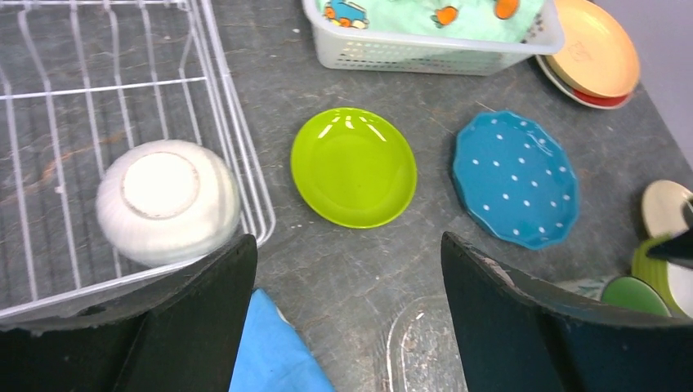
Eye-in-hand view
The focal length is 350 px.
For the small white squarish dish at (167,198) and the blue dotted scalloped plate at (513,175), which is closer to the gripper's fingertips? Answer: The small white squarish dish
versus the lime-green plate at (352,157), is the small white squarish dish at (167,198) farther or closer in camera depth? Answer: Closer
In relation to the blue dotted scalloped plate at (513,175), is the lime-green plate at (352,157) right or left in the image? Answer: Left
